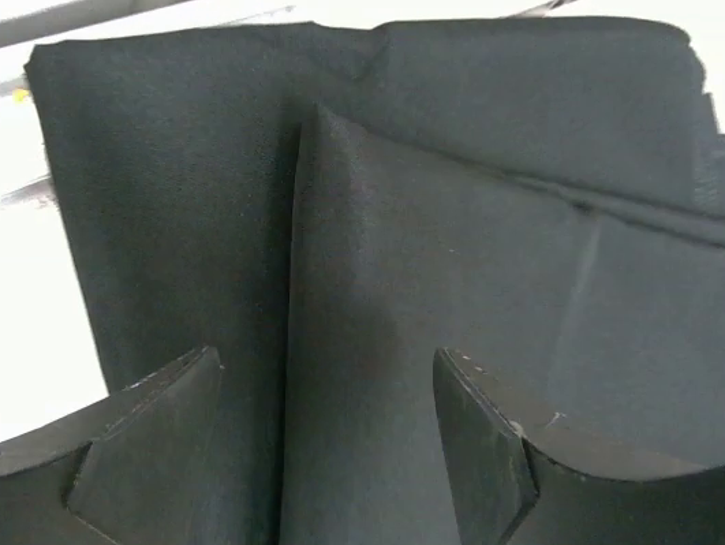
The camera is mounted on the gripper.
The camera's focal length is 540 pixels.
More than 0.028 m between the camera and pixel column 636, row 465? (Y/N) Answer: Y.
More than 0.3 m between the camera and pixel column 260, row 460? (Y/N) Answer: N.
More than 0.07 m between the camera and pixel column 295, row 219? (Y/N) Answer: Y.
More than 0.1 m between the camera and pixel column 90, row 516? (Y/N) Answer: N.
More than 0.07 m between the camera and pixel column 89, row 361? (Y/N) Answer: Y.
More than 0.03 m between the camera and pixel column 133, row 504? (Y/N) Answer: Y.
